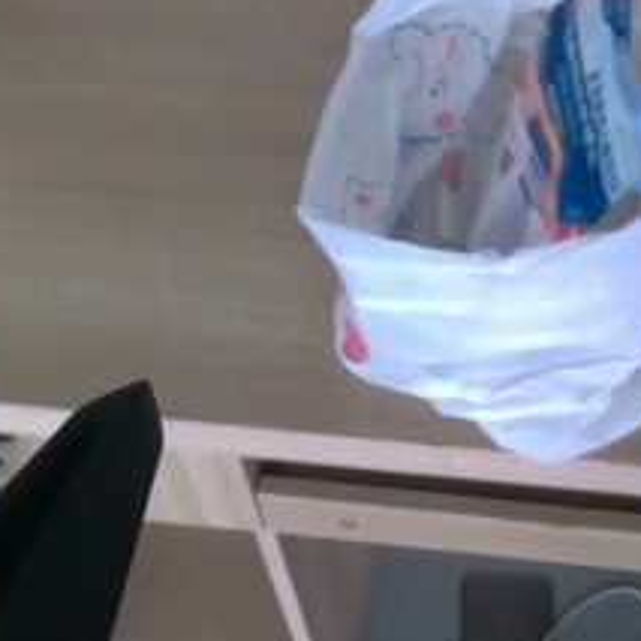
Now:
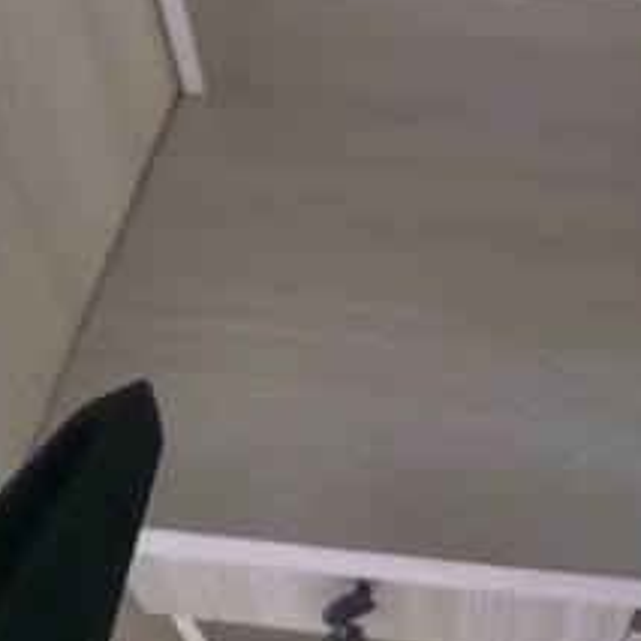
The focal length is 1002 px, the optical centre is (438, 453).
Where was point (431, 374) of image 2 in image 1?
[59, 251]
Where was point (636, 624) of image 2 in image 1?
[261, 483]
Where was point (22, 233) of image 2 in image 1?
out of view
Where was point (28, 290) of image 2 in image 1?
out of view
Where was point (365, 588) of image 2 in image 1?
out of view
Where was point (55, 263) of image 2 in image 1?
out of view
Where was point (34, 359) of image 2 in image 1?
out of view
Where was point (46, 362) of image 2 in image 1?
out of view
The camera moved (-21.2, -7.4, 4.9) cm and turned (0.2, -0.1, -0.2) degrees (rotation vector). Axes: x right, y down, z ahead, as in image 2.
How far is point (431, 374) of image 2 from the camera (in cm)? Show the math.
In image 1: (59, 251)
Lens distortion: small
Without the rotation = (59, 251) rotated by (-0.2, 0.1, 0.2) degrees = (62, 253)
Shift in x = 62 - 431 = -369 px
Pixels from centre = 62 - 438 = -376 px
Depth = (focal length × move right - pixels from centre × move ahead) / shift = (1002 × (-21.2) - (-376) × 4.9) / (-369) = (-21242.4 - (-1842.4)) / (-369) = -19400 / (-369) = 52.6 cm
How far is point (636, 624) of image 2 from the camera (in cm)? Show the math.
In image 1: (261, 483)
Lens distortion: small
Without the rotation = (261, 483) rotated by (-0.2, 0.1, 0.2) degrees = (263, 486)
Shift in x = 263 - 636 = -373 px
Pixels from centre = 263 - 438 = -175 px
Depth = (focal length × move right - pixels from centre × move ahead) / shift = (1002 × (-21.2) - (-175) × 4.9) / (-373) = (-21242.4 - (-857.5)) / (-373) = -20384.9 / (-373) = 54.7 cm
